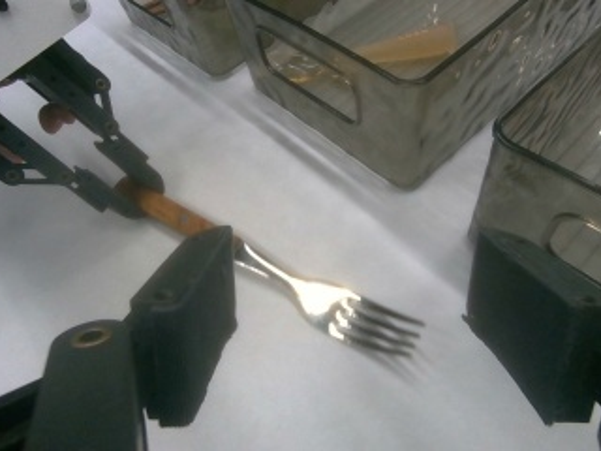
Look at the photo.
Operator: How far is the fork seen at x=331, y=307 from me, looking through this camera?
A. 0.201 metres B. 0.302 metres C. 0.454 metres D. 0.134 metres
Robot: A.
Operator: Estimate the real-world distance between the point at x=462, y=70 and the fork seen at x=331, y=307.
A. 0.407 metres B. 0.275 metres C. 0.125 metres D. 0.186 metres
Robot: C.
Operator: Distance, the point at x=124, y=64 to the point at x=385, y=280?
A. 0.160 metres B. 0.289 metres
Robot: B.
